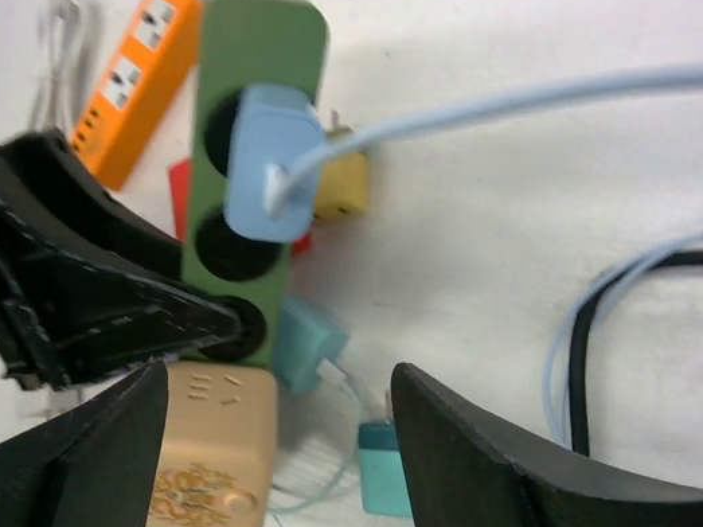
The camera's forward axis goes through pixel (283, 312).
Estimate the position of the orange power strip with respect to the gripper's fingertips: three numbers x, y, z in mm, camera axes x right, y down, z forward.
(-91, -202, 227)
